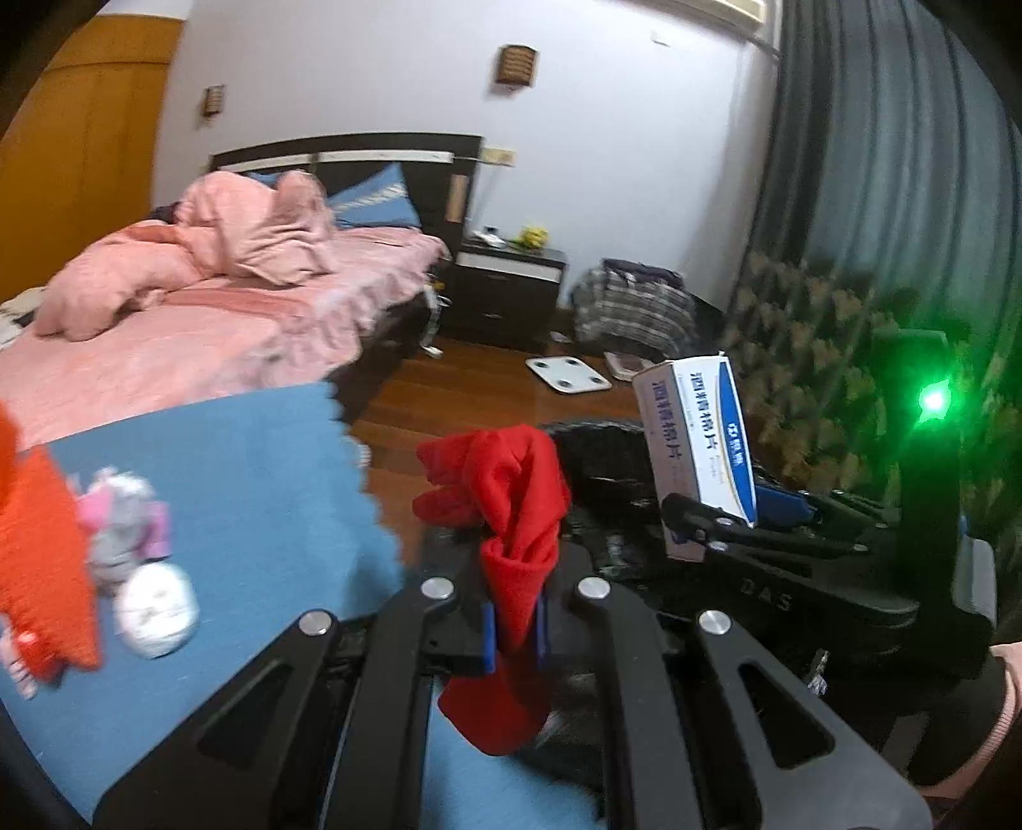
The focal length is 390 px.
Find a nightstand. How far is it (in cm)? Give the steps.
Pixel: (502, 292)
Endpoints: (445, 284), (556, 303)
Apparent size = √((556 − 445)² + (303 − 284)²) = 113 px
True size ≈ 51.8 cm
Distance from the camera = focal length × true size ÷ apparent size = 390 × 51.8 ÷ 113 = 178.8 cm
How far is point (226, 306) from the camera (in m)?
0.72
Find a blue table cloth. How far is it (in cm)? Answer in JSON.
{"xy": [274, 531], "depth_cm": 23.8}
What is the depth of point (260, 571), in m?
0.21
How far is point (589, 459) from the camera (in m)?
0.40
